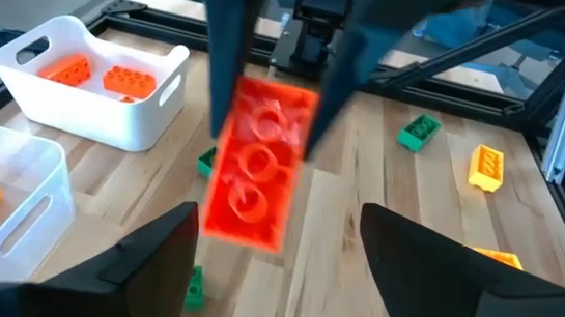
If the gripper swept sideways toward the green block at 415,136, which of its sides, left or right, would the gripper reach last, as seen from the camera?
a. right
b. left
a
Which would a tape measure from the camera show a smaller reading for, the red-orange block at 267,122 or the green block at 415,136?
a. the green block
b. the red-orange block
b
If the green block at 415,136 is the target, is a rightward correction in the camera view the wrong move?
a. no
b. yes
a
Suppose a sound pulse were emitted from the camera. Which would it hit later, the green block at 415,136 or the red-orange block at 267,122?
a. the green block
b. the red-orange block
a
